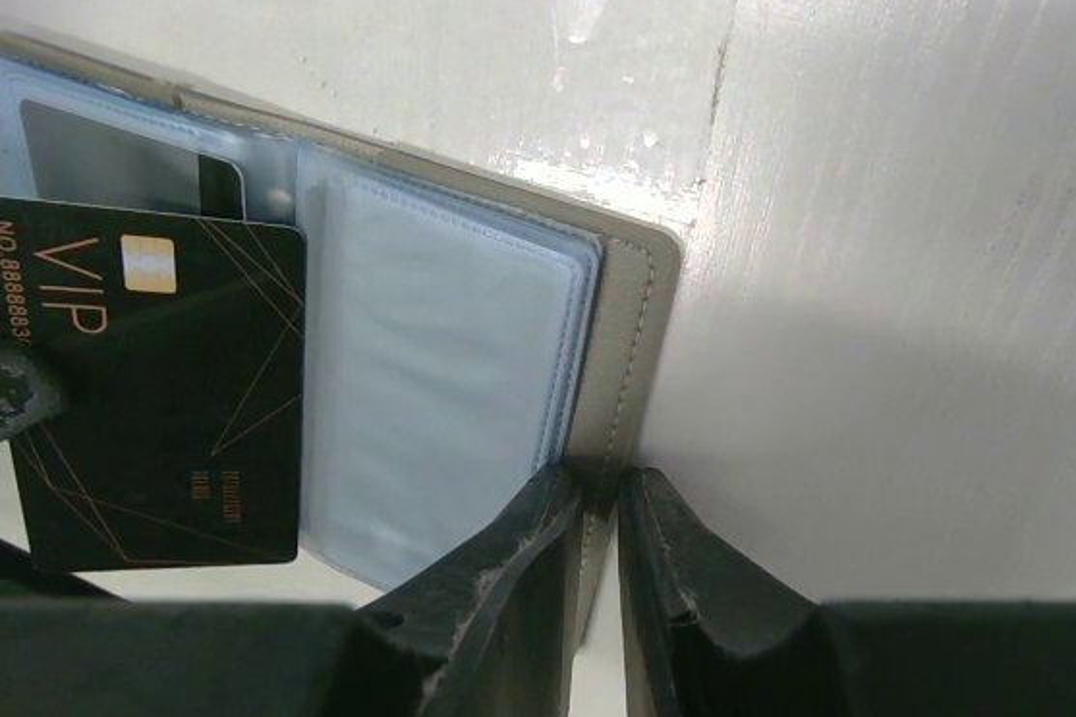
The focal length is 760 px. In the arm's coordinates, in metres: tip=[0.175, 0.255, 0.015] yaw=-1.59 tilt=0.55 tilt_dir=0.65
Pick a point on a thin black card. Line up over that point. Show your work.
Thin black card: at (165, 317)
Where the gripper would land: (600, 483)
Error right in the picture ≈ -0.080 m
Error up in the picture ≈ 0.031 m
Picture right, in the arm's axes = (cos(yaw), sin(yaw)) = (cos(-1.59), sin(-1.59)) = (-0.019, -1.000)
Picture up, in the arm's axes = (-sin(yaw), cos(yaw)) = (1.000, -0.019)
Move = error right * picture right + error up * picture up = -0.080 * (-0.019, -1.000) + 0.031 * (1.000, -0.019) = (0.033, 0.079) m
Goal = tip + move = (0.175, 0.255) + (0.033, 0.079) = (0.208, 0.334) m
Length of the move = sqrt(0.033^2 + 0.079^2) = 0.086 m
Already lined up (within 0.02 m)? 0.086 >= 0.02, so no
